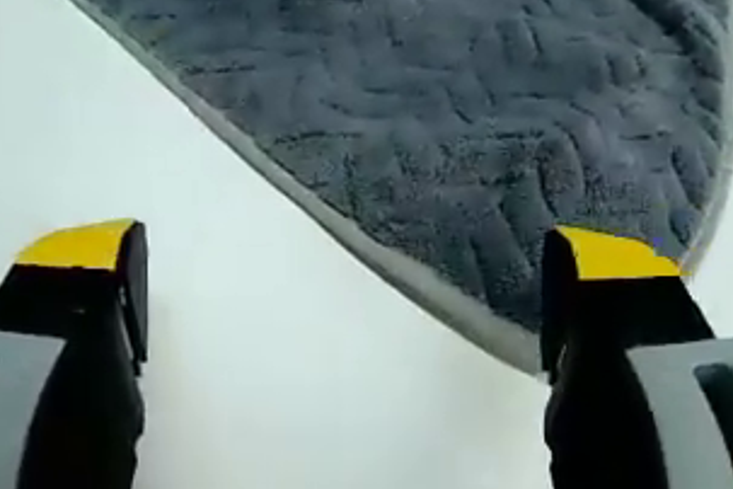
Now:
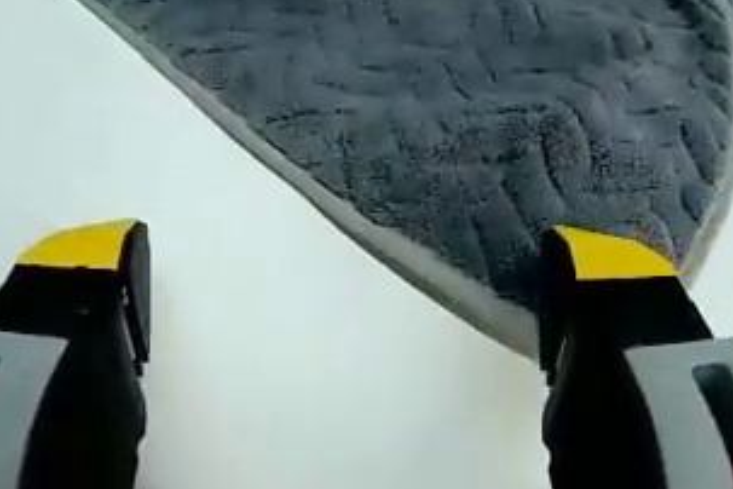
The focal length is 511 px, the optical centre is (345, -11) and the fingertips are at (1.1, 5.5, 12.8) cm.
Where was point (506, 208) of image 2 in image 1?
[503, 229]
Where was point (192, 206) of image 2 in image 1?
[192, 215]
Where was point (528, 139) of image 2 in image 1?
[525, 163]
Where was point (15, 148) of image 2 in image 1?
[19, 156]
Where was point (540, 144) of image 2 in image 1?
[536, 168]
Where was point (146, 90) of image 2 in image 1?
[147, 100]
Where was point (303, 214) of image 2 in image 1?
[306, 229]
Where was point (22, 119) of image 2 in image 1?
[28, 128]
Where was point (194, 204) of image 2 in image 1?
[195, 212]
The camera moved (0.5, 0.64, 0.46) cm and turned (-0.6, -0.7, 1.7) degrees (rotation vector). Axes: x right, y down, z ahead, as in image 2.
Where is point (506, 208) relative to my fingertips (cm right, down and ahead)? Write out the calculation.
Match in image 1: (503, 229)
Lens distortion: too large to triangulate
Depth: about 13.0 cm
Right of the camera: about 4.5 cm
Down from the camera: about 6.2 cm
Offset = (right, down, depth) - fingertips = (4.5, 6.2, 13.0) - (1.1, 5.5, 12.8) = (3.4, 0.7, 0.2) cm
Between the fingers? maybe
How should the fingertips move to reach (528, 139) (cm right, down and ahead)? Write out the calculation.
Match in image 1: (525, 163)
Lens distortion: too large to triangulate
Depth: about 14.9 cm
Right of the camera: about 5.8 cm
Down from the camera: about 4.7 cm
Offset = (right, down, depth) - fingertips = (5.8, 4.7, 14.9) - (1.1, 5.5, 12.8) = (4.7, -0.8, 2.1) cm
Between the fingers? no
